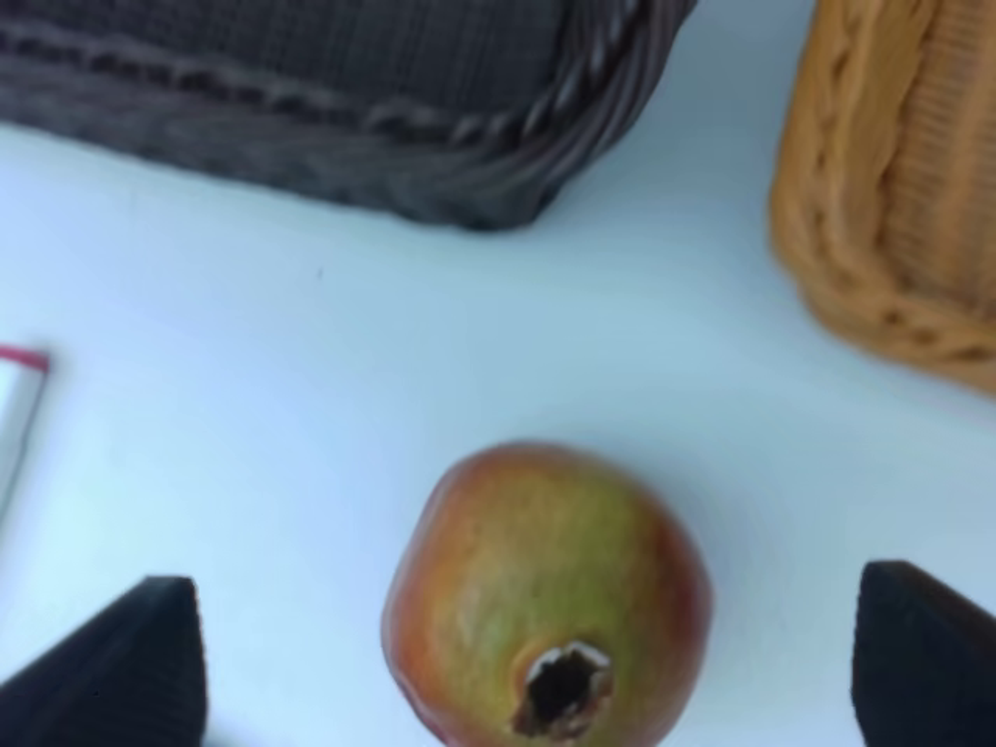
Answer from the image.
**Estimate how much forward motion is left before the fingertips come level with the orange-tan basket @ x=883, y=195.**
I'd say 16.2 cm.

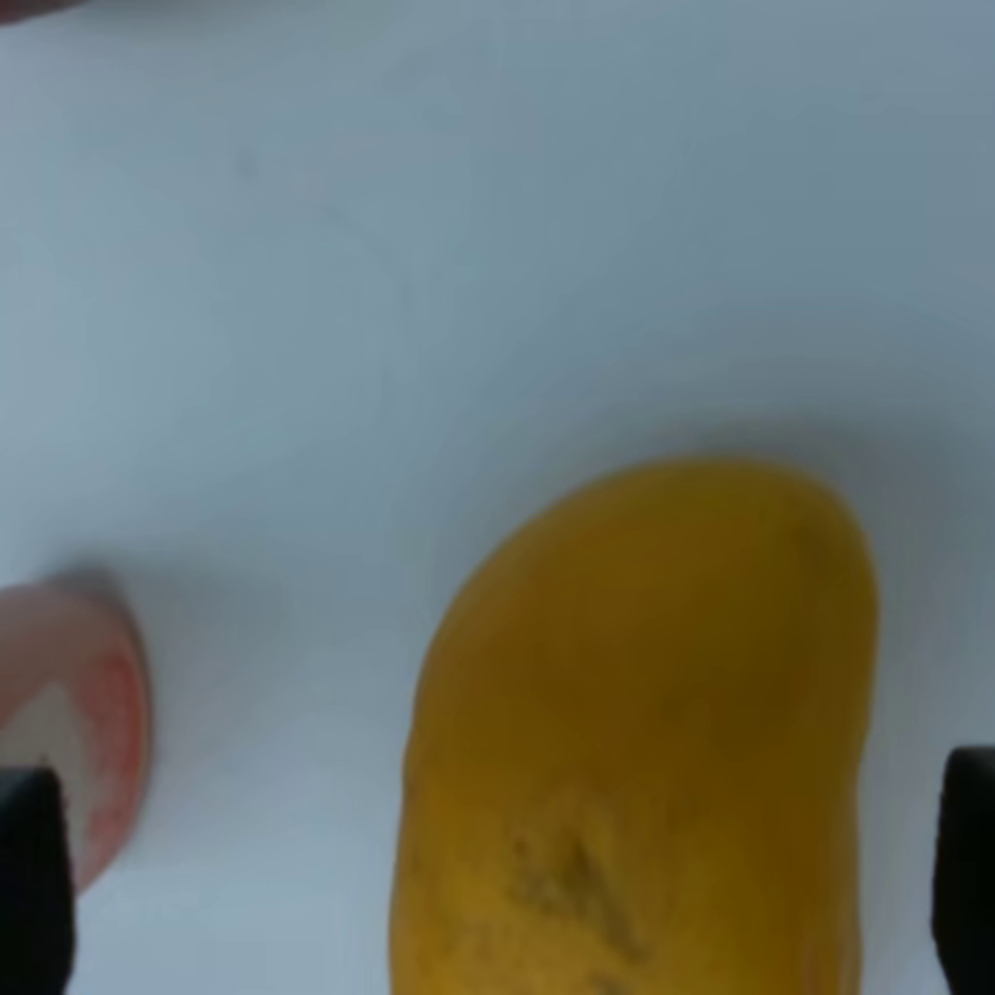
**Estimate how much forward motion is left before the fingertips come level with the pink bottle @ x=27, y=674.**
I'd say 6.0 cm.

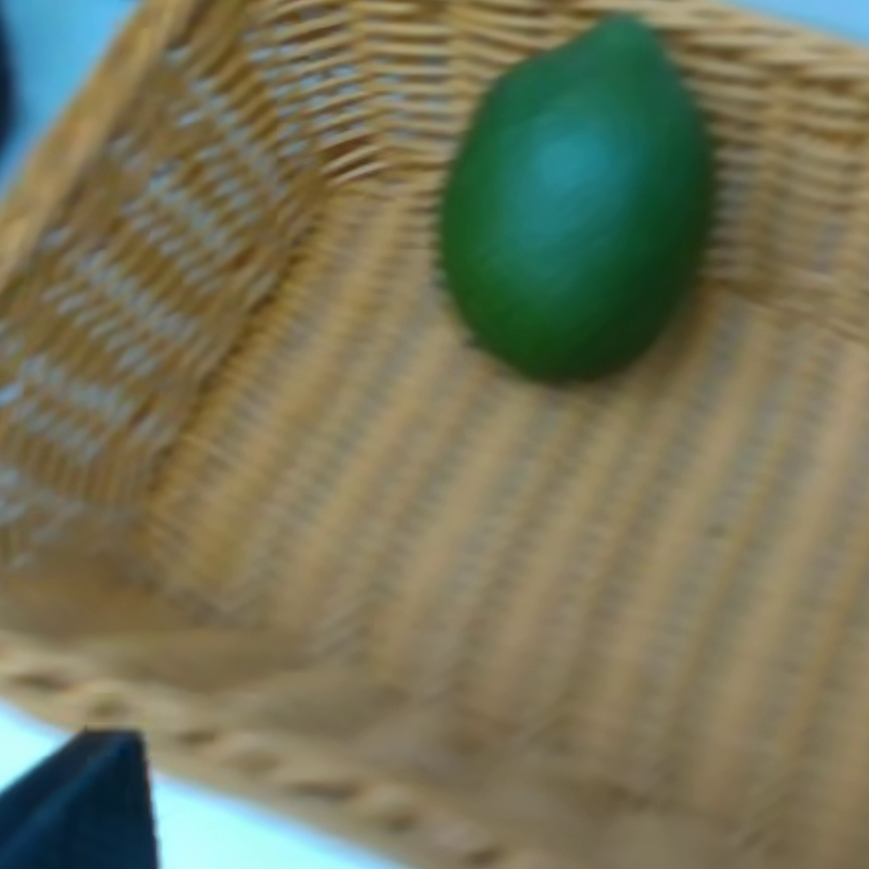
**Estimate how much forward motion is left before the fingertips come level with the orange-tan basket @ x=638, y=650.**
I'd say 12.4 cm.

